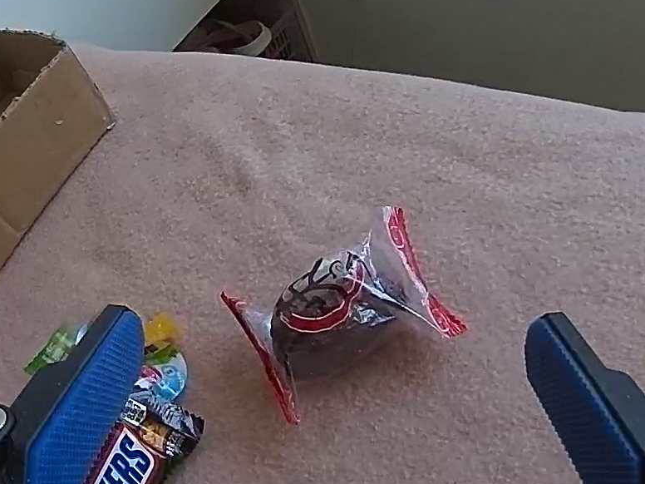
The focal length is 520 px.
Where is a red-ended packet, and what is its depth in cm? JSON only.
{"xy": [333, 315], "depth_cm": 15.7}
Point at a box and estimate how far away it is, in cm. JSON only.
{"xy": [15, 112], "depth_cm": 23.6}
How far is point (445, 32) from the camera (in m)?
0.690
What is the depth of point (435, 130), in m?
0.232
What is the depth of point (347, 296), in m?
0.159
